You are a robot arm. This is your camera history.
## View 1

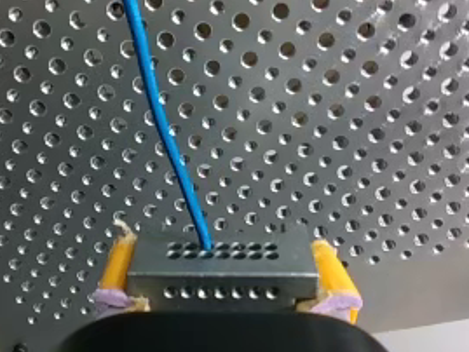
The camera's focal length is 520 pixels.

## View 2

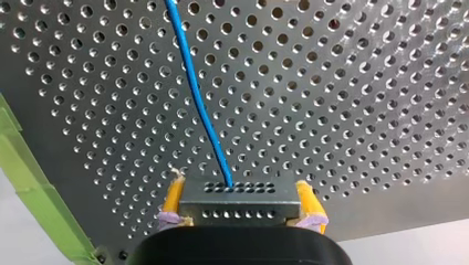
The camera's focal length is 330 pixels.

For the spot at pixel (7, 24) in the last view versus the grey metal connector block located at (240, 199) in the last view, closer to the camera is the grey metal connector block located at (240, 199) in the last view.
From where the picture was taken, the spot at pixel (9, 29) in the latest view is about 10.4 inches away.
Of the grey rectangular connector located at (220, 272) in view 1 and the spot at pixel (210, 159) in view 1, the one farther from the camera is the spot at pixel (210, 159) in view 1.
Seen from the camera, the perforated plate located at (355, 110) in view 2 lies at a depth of 11.5 inches.
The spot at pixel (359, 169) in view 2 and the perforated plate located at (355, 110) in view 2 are 2.5 inches apart.
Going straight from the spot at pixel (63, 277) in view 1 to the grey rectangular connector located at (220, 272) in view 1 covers 10.3 inches.
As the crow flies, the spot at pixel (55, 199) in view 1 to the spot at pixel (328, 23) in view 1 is 7.4 inches.
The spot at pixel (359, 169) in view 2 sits 12.8 inches from the camera.
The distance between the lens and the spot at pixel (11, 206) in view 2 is 14.2 inches.
